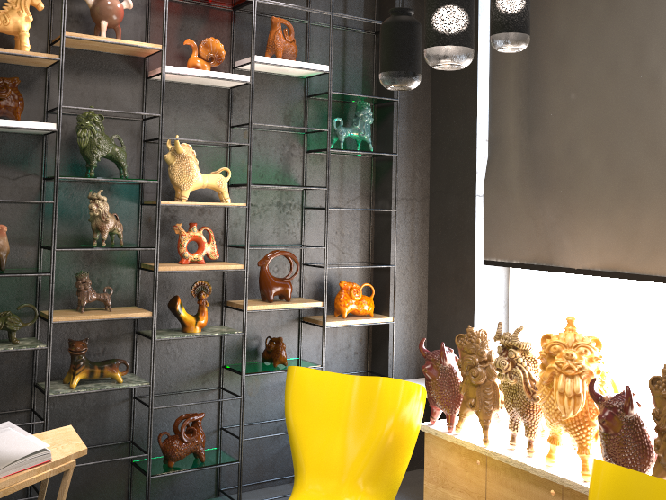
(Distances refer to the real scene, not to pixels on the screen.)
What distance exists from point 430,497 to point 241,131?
2.20m

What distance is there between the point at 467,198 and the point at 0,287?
8.51 feet

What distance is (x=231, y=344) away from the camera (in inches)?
180

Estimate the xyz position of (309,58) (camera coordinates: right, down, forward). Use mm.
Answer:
(-143, -1160, 4729)

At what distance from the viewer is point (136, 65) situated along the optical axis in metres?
4.18

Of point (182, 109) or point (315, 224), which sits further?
point (315, 224)

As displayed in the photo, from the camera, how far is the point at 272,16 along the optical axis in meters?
4.36

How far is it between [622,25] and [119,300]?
2905mm

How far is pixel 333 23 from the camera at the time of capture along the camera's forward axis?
4.50 m

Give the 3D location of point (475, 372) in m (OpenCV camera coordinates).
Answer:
(0.66, 0.56, 3.75)

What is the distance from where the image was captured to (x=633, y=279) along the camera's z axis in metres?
3.78

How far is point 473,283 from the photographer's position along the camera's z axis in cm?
472

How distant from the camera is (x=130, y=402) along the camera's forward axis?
4.29 meters

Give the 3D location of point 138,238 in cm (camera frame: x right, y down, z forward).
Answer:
(-102, -6, 424)

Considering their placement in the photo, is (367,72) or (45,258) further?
(367,72)

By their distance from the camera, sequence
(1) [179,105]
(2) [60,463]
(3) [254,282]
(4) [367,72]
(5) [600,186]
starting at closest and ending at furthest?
(2) [60,463] < (5) [600,186] < (1) [179,105] < (3) [254,282] < (4) [367,72]

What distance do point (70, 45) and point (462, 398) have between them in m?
2.62

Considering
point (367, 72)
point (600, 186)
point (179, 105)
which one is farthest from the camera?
point (367, 72)

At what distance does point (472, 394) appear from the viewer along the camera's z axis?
3798 mm

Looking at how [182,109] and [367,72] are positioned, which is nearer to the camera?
[182,109]

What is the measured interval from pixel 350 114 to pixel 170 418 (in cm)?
206

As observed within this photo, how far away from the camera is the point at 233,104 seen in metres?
4.49

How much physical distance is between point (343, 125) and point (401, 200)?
0.59m
